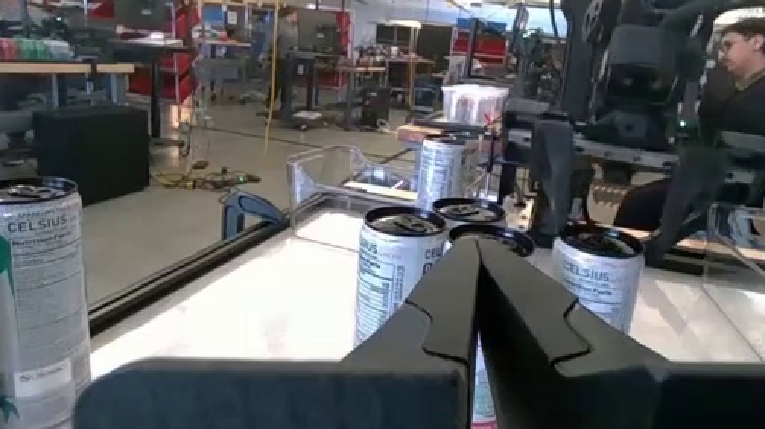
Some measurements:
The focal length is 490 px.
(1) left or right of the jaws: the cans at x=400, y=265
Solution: left
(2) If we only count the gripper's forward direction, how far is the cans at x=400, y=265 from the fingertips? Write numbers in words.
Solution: seventeen centimetres
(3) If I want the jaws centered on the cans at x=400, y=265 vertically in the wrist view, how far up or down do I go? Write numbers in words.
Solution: down by ten centimetres
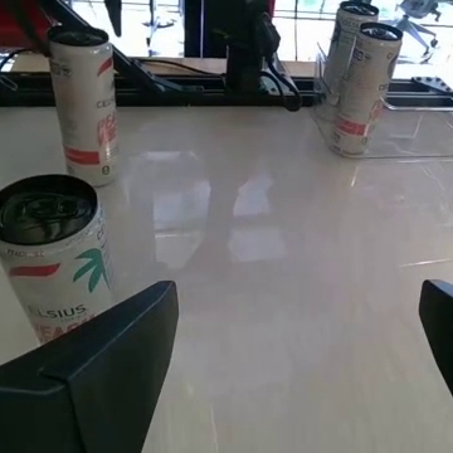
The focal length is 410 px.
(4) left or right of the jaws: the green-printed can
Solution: left
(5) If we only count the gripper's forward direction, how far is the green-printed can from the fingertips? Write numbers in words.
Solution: nine centimetres
